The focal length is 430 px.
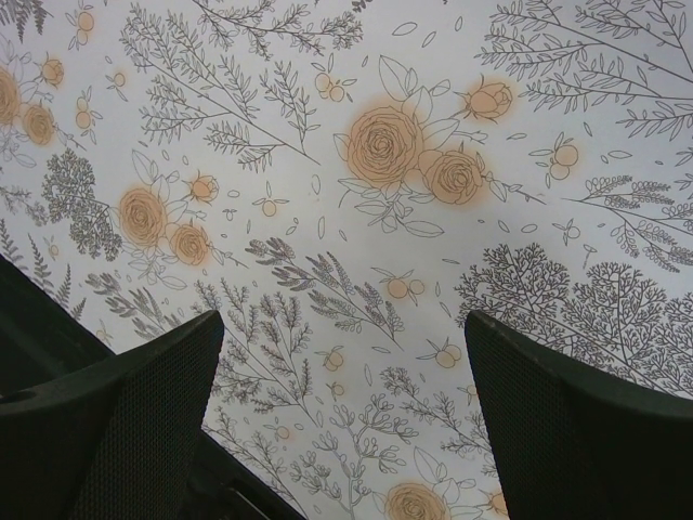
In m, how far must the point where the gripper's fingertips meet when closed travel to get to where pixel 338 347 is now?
0.112

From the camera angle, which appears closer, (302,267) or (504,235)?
(504,235)

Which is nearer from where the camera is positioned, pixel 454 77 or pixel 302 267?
pixel 454 77

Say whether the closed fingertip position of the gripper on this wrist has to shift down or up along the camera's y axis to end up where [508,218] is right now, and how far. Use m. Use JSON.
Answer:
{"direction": "up", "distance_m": 0.042}

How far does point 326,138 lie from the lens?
234 mm

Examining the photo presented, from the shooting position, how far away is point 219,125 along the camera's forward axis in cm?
25.4

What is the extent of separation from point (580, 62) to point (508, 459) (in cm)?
17.4

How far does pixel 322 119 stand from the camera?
0.764 ft

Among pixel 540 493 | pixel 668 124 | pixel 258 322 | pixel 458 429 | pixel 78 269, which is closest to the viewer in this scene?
pixel 540 493

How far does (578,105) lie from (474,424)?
0.172 m

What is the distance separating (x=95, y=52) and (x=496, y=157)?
0.258m

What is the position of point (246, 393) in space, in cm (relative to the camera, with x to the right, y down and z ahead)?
(-6.8, 8.7, 28.7)

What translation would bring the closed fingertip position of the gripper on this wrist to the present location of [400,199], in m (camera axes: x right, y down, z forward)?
(0.030, -0.054, 0.079)

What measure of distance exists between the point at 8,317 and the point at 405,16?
1.250 feet

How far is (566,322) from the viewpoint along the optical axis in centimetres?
21.3

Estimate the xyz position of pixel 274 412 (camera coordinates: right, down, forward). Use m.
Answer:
(-0.048, 0.098, 0.282)

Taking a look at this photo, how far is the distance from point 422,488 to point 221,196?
0.217 m

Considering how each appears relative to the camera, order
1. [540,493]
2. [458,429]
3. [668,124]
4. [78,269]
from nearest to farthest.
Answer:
[540,493] → [668,124] → [458,429] → [78,269]

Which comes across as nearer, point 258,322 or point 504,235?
point 504,235

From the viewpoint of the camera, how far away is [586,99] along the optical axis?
0.628 ft

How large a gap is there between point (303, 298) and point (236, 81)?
132mm

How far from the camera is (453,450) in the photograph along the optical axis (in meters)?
0.246

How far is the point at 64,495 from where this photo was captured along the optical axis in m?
0.068

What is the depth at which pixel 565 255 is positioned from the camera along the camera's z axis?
20.7cm

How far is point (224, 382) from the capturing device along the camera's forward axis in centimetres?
29.0

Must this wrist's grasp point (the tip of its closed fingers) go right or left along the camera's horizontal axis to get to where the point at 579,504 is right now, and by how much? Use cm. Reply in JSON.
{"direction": "right", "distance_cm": 4.4}

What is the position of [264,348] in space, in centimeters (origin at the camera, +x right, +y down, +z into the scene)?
(-5.3, 5.4, 27.4)
